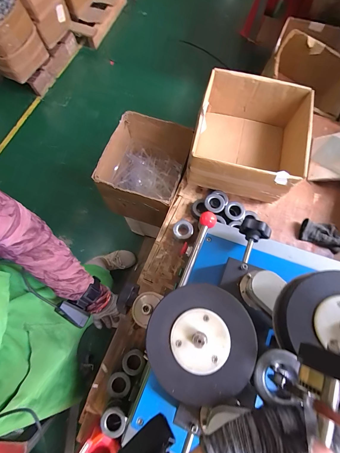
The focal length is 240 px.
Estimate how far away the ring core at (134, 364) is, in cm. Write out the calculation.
Edges: (133, 349), (133, 376)
Physical size ≈ 7.4 cm
Apparent size = 376 - 349 = 27 px
Depth = focal length × physical size / apparent size = 240 × 7.4 / 27 = 65.8 cm
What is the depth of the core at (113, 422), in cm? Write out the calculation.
Edges: (113, 405), (114, 439)
Physical size ≈ 8.1 cm
Apparent size = √((114 - 113)² + (439 - 405)²) = 34 px
Depth = focal length × physical size / apparent size = 240 × 8.1 / 34 = 57.2 cm
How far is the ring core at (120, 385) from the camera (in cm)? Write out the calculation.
Edges: (119, 371), (119, 398)
Physical size ≈ 7.0 cm
Apparent size = 398 - 371 = 27 px
Depth = focal length × physical size / apparent size = 240 × 7.0 / 27 = 62.2 cm
